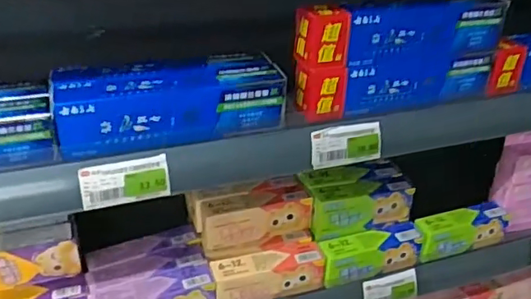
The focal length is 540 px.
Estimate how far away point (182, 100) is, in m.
0.503
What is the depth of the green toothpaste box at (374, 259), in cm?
72.6
